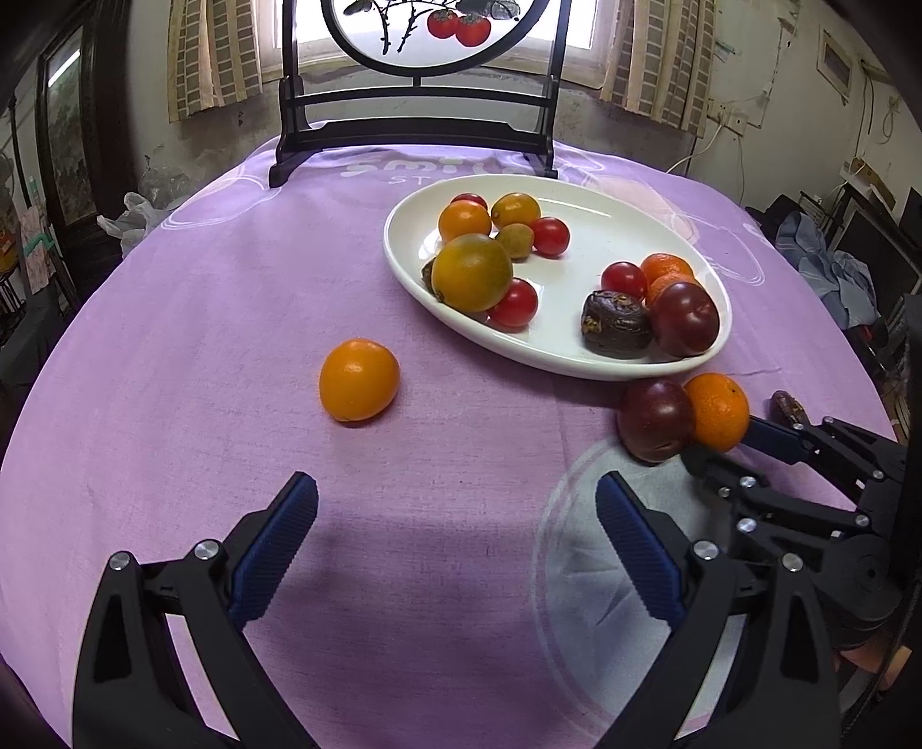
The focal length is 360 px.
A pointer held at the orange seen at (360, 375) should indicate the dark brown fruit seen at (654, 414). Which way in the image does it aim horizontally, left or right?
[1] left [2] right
2
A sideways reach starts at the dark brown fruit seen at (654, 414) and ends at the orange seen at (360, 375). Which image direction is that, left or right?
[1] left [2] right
1
